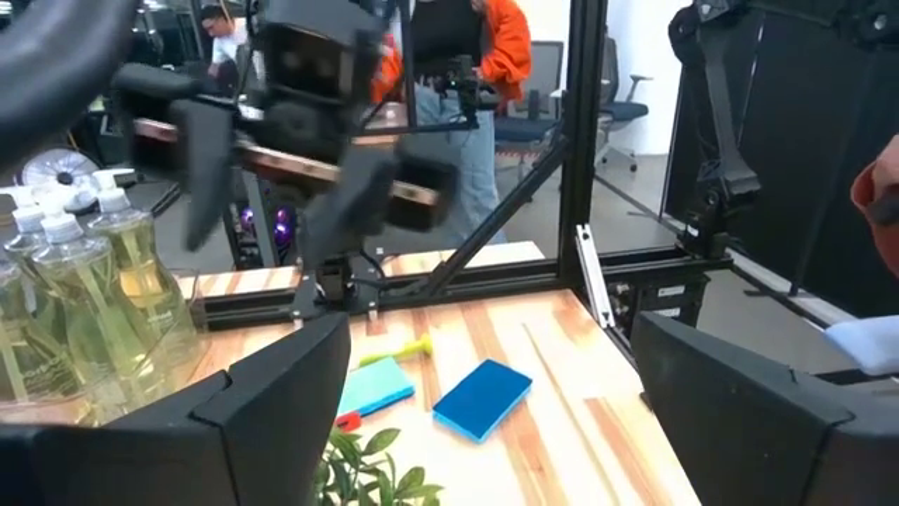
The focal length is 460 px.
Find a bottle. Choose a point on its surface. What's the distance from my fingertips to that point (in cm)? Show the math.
Where the fingertips would meet: pixel (494, 337), depth ≈ 11.0 cm
Bottle: pixel (122, 224), depth ≈ 48.2 cm
Forward = object depth - fingertip depth = 48.2 - 11.0 = 37.2 cm
Right of the fingertips ≈ -36.3 cm
Down from the fingertips ≈ -5.5 cm
Straight-line distance = √(forward² + right² + down²) = √(37.2² + (-36.3)² + (-5.5)²) = 52.3 cm
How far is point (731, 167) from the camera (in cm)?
66.1
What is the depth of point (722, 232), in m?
0.708
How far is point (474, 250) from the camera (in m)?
0.663
